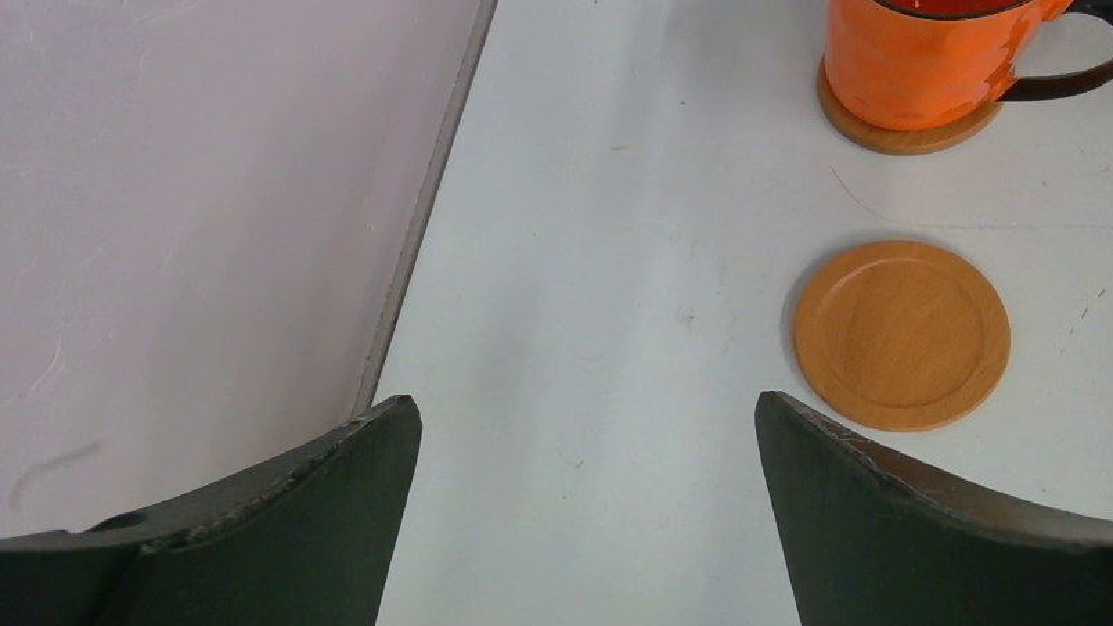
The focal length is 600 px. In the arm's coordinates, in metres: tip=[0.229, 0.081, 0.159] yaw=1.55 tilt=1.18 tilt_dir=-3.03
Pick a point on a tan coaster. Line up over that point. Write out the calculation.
Tan coaster: at (903, 326)
Going straight down, the gripper lands at: (683, 457)
Offset right in the picture ≈ 0.104 m
Offset up in the picture ≈ 0.056 m
Picture right, in the arm's axes = (cos(yaw), sin(yaw)) = (cos(1.55), sin(1.55)) = (0.021, 1.000)
Picture up, in the arm's axes = (-sin(yaw), cos(yaw)) = (-1.000, 0.021)
Move = offset right * picture right + offset up * picture up = 0.104 * (0.021, 1.000) + 0.056 * (-1.000, 0.021) = (-0.054, 0.105) m
New position = tip + move = (0.229, 0.081) + (-0.054, 0.105) = (0.175, 0.186) m
Distance to move = sqrt((-0.054)^2 + 0.105^2) = 0.118 m
Lined up to begin with (within 0.02 m)? 0.118 >= 0.02, so no
